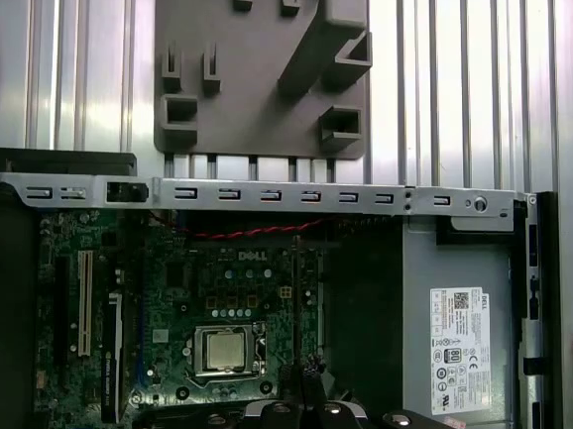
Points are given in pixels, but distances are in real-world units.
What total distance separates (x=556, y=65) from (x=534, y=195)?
31.3 cm

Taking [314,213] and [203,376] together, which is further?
[203,376]

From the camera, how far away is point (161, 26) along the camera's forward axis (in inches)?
14.33

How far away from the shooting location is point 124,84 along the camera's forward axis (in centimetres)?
35.7

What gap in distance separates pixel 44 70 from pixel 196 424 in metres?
0.358

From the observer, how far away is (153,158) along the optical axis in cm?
35.9

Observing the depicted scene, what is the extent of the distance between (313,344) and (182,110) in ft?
0.802

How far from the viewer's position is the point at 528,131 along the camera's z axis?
0.455 metres

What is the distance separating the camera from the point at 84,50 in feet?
1.152

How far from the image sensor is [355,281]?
1.024 feet

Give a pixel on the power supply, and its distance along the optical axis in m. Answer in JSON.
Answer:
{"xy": [458, 321], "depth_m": 0.246}

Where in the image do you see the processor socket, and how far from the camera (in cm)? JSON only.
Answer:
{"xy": [225, 351], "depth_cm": 34.4}

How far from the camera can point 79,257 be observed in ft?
1.048

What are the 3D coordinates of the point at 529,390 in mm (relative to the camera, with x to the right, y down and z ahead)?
(153, 111, 244)

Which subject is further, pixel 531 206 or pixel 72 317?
pixel 72 317

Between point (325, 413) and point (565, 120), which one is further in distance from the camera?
point (565, 120)

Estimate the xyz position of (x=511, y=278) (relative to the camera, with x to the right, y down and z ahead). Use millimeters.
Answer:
(146, 42, 256)

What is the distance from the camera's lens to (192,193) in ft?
0.654

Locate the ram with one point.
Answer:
[297,302]

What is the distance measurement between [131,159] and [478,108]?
1.251 feet
